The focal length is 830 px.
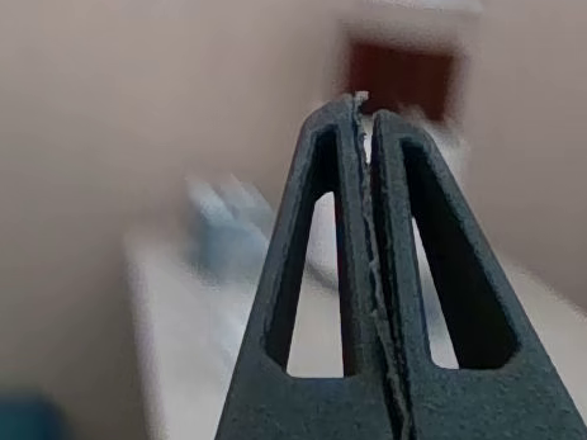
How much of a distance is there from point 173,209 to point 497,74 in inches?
24.52

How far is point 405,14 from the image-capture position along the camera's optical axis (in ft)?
3.836

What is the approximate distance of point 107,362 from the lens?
4.799ft

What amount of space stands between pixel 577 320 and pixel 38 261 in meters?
0.851

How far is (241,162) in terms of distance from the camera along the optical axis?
4.635 ft

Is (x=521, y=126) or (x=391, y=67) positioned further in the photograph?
(x=521, y=126)

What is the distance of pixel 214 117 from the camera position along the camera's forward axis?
4.502ft

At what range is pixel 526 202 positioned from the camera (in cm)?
156.8

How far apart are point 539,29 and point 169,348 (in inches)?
35.89

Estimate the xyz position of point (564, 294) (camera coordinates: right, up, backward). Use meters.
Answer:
(0.534, -0.145, -1.646)

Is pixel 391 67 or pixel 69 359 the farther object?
pixel 69 359

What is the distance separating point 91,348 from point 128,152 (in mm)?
354

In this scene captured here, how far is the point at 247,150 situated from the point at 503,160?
18.95 inches

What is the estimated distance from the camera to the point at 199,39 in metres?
1.322

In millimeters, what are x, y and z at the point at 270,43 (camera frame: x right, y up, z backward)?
(-38, 292, -1355)

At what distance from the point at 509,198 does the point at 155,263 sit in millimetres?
701

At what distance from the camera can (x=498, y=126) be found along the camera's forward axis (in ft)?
4.929

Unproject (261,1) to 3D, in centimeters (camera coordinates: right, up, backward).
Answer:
(-5.1, 35.6, -132.8)

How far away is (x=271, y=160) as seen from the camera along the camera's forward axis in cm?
141.7

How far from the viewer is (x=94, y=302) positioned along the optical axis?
55.98 inches
